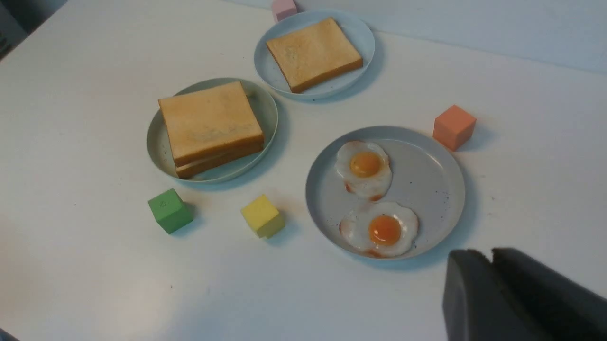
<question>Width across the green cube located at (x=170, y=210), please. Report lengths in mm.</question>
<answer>about 38 mm</answer>
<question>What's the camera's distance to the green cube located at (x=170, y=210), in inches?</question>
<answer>about 20.4 in</answer>
